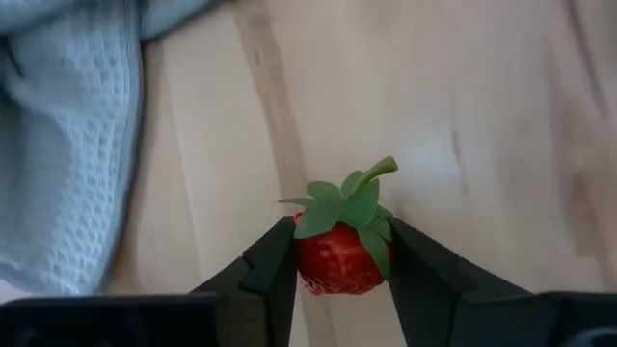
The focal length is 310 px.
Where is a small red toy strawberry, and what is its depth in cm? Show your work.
Location: (335, 259)
Edge pixels: (339, 189), (368, 290)
Size in pixels = sqrt((368 - 339)**2 + (290 - 189)**2) = 105 px
Actual size ~ 3.2 cm
Distance = focal length * actual size / size in pixels = 310 * 3.2 / 105 = 9.4 cm
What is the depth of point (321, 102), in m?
0.159
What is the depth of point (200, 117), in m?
0.173
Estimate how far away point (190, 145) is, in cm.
17.2
